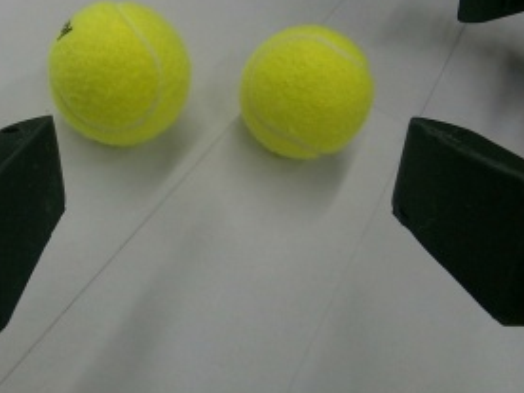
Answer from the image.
(1) Quick check: width of the tennis ball located at [120, 67]? Answer in a sentence.
Solution: I'd estimate 6.0 centimetres.
(2) I want to know how far the tennis ball located at [120, 67] is from the camera. Answer in a sentence.
Solution: Its depth is about 16.7 centimetres.
